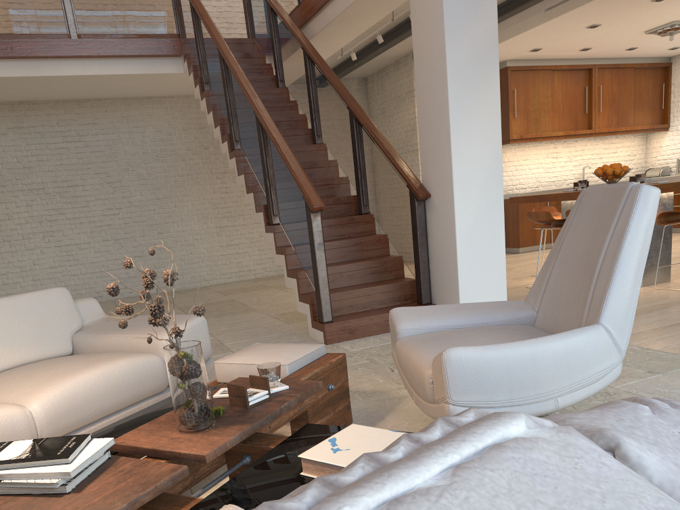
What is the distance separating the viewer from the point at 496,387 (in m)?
1.93

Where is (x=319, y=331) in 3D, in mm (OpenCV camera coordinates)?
(-160, 597, 4623)

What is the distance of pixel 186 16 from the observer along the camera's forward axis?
7616mm

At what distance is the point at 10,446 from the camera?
1641 mm

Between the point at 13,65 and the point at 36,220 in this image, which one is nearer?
the point at 13,65

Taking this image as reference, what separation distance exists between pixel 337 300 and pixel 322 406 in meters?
2.32

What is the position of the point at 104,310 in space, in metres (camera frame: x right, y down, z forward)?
(-3.17, 0.75, 7.94)

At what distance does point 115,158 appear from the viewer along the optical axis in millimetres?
9077

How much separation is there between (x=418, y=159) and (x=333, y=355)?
6.93 metres

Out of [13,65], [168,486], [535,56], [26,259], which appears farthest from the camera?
[535,56]

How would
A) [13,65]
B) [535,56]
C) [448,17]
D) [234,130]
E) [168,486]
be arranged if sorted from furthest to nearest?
[535,56] → [13,65] → [234,130] → [448,17] → [168,486]

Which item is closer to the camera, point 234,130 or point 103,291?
point 234,130

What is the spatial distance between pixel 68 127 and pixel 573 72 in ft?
25.0

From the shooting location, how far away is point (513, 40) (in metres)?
8.11

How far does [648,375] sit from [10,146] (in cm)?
853

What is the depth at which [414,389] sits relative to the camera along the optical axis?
7.82 ft

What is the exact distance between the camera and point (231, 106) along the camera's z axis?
626cm

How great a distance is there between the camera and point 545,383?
1971 millimetres

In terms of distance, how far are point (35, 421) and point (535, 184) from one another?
30.2ft

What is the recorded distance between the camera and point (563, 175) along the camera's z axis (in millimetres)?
10361

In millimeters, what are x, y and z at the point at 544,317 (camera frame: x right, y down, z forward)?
(909, 277, 2616)

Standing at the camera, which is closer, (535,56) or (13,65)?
(13,65)

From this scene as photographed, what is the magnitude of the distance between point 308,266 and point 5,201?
582 cm
